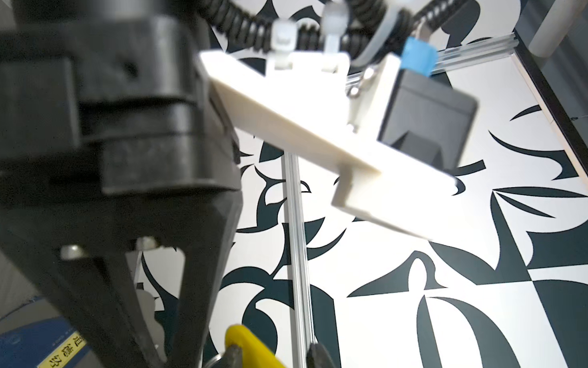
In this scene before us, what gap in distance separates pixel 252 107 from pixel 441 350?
1.782ft

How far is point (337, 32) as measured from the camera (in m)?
0.097

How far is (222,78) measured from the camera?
7.5 cm

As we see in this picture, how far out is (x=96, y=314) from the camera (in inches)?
3.21

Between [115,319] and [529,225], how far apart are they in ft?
2.133

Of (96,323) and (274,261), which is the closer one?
(96,323)

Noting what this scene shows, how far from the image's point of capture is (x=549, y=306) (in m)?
0.455

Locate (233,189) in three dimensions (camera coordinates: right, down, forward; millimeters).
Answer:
(-20, 2, 86)

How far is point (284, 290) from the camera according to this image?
56.3cm

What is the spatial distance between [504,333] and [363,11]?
56.0 centimetres

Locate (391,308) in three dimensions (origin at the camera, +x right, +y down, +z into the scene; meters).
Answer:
(0.181, 0.221, 0.503)

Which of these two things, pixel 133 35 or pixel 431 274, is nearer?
pixel 133 35

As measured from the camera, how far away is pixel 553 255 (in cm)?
48.6

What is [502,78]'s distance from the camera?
0.662 meters

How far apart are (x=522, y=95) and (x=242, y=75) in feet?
2.516

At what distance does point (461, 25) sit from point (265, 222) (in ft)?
1.992

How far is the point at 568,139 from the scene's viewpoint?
570 millimetres

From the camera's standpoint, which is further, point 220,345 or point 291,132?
point 220,345

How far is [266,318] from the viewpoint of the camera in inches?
21.53

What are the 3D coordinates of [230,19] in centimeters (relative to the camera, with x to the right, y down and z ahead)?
(-2.1, -5.0, 9.0)

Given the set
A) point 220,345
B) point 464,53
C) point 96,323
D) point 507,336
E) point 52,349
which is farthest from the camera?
point 464,53

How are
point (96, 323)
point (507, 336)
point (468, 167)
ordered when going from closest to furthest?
point (96, 323) → point (507, 336) → point (468, 167)

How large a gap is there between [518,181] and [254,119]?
644 mm
